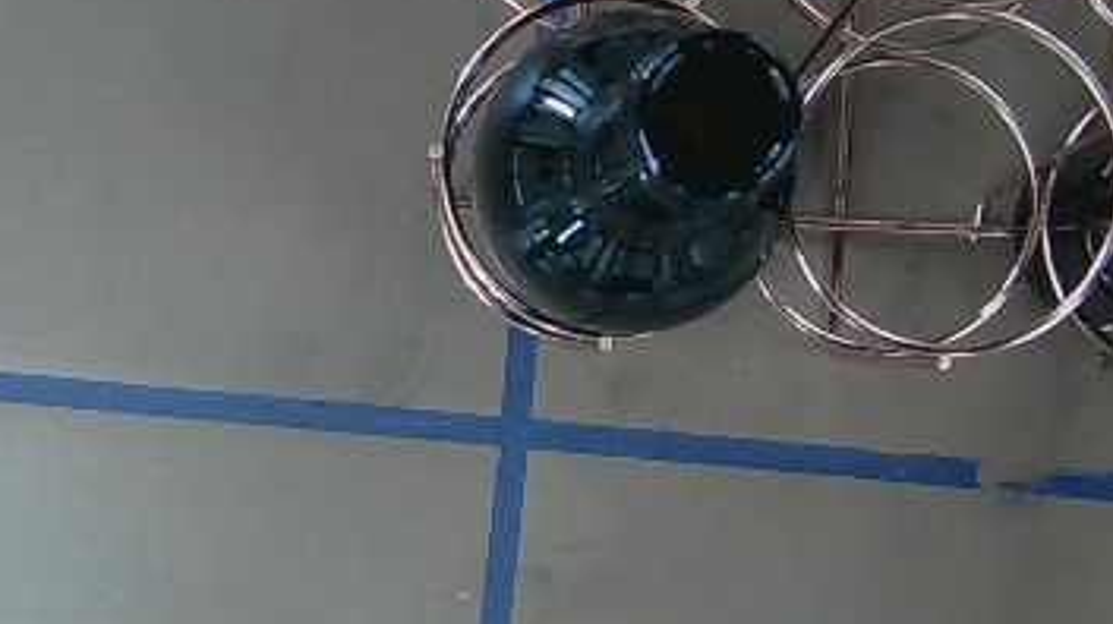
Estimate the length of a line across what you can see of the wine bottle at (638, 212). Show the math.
Actual size ≈ 6.9 cm
Edges: (638, 14), (638, 332)
Size in pixels = 332 − 14 = 318 px
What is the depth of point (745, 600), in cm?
48.6
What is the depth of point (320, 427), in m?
0.485
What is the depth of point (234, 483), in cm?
48.7
